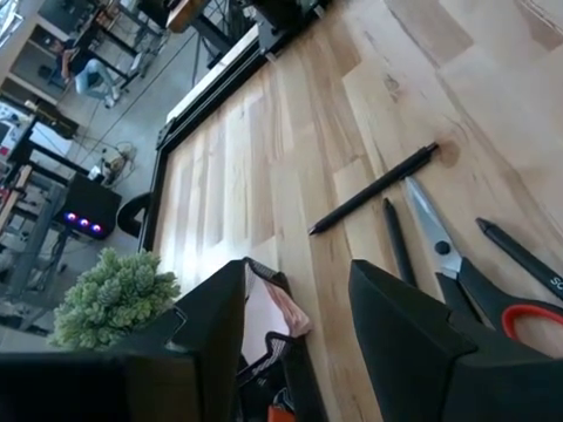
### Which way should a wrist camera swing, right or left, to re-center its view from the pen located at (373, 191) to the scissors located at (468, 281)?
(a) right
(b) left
(a)

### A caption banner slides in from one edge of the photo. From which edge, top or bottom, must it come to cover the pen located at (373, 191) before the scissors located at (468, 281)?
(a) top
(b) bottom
(a)

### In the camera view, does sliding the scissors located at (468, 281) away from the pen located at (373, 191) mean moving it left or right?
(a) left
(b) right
(b)

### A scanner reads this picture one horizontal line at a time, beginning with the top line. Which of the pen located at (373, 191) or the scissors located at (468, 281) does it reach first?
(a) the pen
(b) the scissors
(a)

